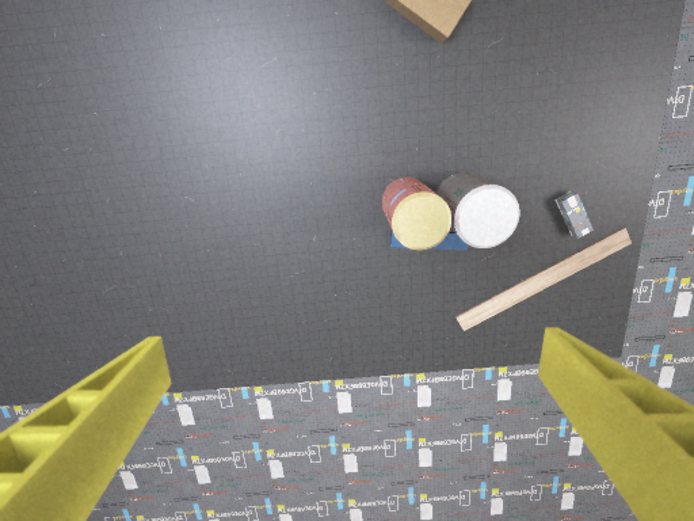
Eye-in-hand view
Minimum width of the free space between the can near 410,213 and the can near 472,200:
0.7 centimeters
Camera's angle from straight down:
20 degrees
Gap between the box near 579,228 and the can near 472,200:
9.5 centimeters
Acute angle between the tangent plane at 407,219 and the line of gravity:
90 degrees
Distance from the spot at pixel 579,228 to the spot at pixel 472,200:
21.3 centimeters
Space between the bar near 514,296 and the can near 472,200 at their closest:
12.4 centimeters
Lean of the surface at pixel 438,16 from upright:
90 degrees
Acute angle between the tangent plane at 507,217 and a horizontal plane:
0 degrees
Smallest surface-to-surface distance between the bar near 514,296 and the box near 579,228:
3.0 centimeters
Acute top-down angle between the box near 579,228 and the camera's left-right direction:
58 degrees
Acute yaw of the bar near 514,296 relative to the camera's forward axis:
61 degrees
